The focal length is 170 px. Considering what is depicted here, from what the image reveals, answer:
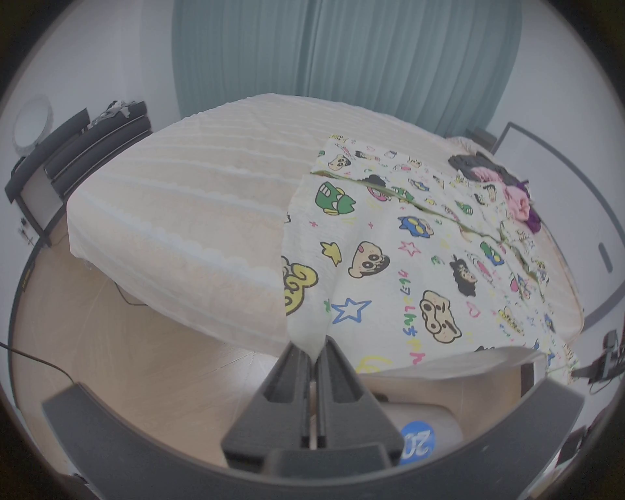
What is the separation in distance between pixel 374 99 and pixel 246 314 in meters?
1.76

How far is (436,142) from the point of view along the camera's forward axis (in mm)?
702

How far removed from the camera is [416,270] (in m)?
0.16

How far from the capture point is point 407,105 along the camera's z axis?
105.6cm

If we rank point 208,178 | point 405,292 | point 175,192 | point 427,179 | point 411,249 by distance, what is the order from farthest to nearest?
1. point 427,179
2. point 208,178
3. point 175,192
4. point 411,249
5. point 405,292

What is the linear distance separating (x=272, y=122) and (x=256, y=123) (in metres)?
0.05

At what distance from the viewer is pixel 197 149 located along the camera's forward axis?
11.48 inches

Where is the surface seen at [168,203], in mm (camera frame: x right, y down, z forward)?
(-196, -64, 184)

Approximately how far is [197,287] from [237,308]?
0.05 metres

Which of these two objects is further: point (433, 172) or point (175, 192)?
point (433, 172)

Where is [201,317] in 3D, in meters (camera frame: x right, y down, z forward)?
(-0.129, 0.079, 0.167)

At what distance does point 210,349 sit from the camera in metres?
0.43

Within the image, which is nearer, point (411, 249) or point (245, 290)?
point (245, 290)

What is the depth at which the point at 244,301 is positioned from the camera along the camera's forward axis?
145mm

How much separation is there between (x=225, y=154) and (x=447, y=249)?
40.4 cm

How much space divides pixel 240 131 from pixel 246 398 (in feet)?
2.45

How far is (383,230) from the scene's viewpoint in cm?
18.6

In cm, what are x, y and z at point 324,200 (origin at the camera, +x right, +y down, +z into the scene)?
(1.5, -6.3, 20.6)

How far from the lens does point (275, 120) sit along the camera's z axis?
0.46m

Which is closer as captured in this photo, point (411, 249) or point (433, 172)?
point (411, 249)

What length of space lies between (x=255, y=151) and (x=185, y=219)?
0.682ft

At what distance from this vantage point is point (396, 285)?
5.60 inches

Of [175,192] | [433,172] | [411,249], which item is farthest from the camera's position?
[433,172]
